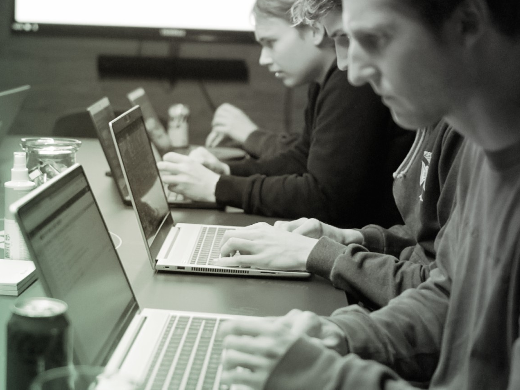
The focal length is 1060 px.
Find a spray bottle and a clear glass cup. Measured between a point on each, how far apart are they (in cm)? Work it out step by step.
Spray bottle: at (8, 199), depth ≈ 165.9 cm
Clear glass cup: at (82, 379), depth ≈ 101.9 cm
Difference in the image plane ≈ 24.5 cm
Depth difference = 165.9 - 101.9 = 64.0 cm
Total distance = √(difference in the image plane² + depth difference²) = √(24.5² + 64.0²) = 68.5 cm
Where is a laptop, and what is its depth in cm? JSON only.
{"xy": [104, 277], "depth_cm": 136.7}
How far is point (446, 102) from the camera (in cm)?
120.7
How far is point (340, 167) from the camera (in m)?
2.034
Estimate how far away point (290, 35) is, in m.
2.323
